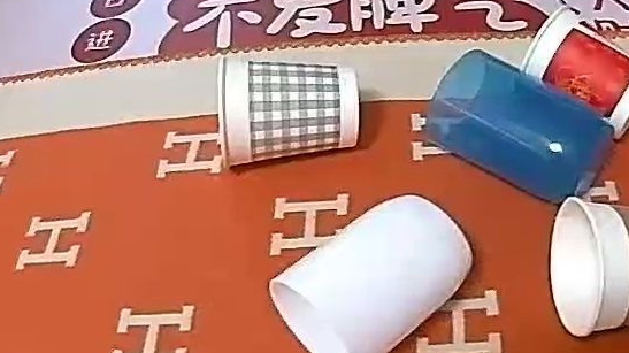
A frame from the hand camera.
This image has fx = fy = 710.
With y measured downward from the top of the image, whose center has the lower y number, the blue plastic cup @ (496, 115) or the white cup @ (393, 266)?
the blue plastic cup
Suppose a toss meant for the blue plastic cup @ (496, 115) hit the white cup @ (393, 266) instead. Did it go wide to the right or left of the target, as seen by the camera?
left
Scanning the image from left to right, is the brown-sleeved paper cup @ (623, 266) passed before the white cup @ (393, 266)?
no
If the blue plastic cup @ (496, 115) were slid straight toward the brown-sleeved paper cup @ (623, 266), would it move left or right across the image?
right
